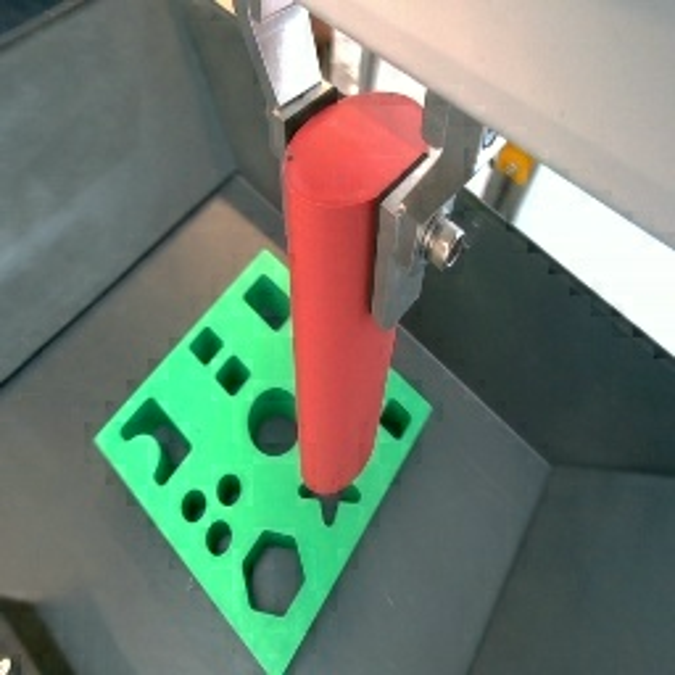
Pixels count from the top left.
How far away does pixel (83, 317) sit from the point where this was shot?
479 mm
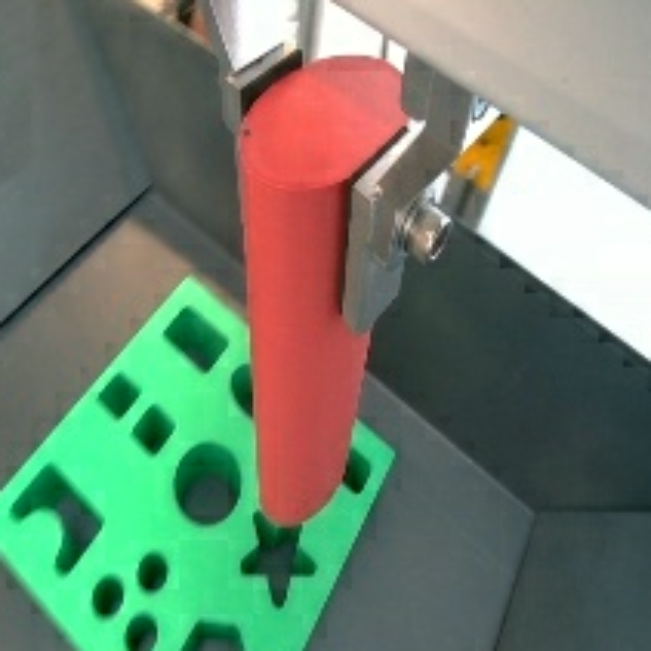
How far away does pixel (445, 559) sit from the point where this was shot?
425 mm
